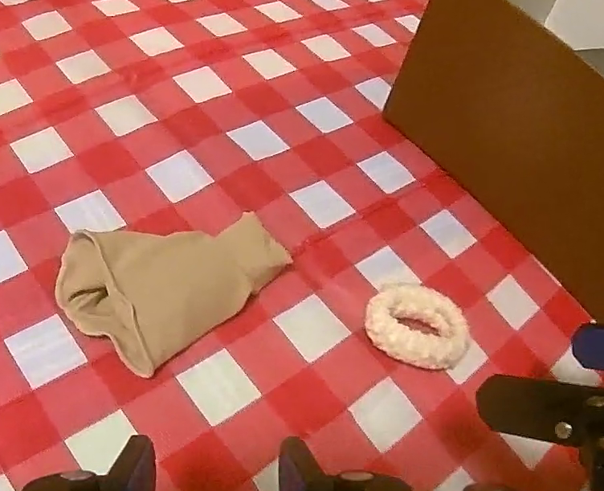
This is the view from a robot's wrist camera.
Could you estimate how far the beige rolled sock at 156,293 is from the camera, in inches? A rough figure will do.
10 inches
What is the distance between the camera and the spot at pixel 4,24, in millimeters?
364 millimeters
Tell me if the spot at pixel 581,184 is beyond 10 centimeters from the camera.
Yes
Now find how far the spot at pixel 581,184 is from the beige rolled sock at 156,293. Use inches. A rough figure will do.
9 inches
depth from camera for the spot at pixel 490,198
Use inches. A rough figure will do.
14 inches
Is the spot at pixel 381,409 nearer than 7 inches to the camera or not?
No
